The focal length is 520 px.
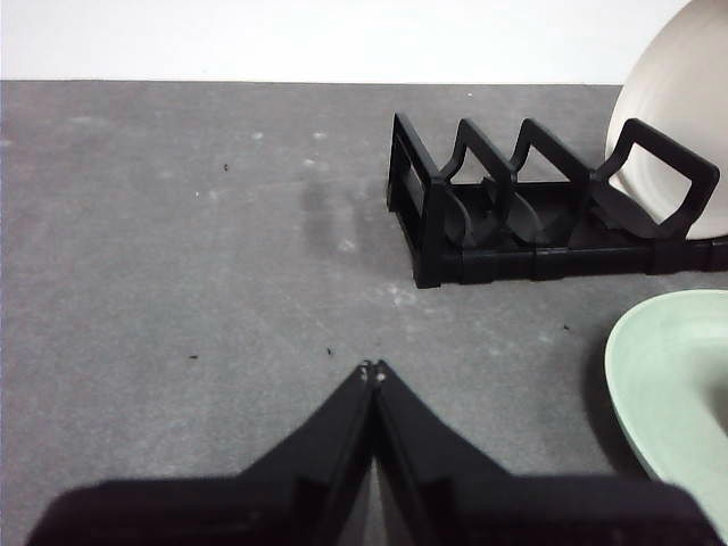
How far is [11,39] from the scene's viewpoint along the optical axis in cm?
61.2

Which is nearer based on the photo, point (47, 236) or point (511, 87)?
point (47, 236)

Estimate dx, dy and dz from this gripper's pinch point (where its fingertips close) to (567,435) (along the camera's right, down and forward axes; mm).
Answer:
(94, 51, 119)

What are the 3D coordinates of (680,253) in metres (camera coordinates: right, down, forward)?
(0.215, -0.014, 0.362)

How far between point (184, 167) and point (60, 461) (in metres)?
0.296

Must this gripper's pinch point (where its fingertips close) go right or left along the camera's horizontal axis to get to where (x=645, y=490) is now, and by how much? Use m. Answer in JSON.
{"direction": "right", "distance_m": 0.029}

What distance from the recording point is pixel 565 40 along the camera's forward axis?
2.364 feet

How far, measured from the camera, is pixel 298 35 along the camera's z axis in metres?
0.664

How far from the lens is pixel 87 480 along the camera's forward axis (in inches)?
8.66

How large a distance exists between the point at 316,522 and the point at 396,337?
23.5cm

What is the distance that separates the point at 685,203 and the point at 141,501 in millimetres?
394

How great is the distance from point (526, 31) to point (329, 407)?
0.734 metres

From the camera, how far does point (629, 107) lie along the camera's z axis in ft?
1.429

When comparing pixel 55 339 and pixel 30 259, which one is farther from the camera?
pixel 30 259

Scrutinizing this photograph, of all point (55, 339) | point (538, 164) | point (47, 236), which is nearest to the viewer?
point (55, 339)

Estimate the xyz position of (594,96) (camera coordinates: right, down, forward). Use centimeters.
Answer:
(30.5, -24.4, 71.4)

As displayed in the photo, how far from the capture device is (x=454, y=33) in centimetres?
69.5

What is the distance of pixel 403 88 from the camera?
0.699 meters

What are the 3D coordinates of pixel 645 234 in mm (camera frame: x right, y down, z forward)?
(195, -28, 371)

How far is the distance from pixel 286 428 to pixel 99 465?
0.265 ft

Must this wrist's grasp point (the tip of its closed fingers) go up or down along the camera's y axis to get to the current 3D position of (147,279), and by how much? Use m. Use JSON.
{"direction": "up", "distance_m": 0.023}

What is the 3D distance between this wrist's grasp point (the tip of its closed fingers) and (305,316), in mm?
184

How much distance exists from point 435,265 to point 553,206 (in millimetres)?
150

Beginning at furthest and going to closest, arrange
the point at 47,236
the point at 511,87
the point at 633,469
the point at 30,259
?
the point at 511,87 → the point at 47,236 → the point at 30,259 → the point at 633,469

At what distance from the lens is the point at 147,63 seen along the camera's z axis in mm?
651

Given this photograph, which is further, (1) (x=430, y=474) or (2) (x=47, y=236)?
(2) (x=47, y=236)

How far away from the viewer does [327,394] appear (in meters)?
0.264
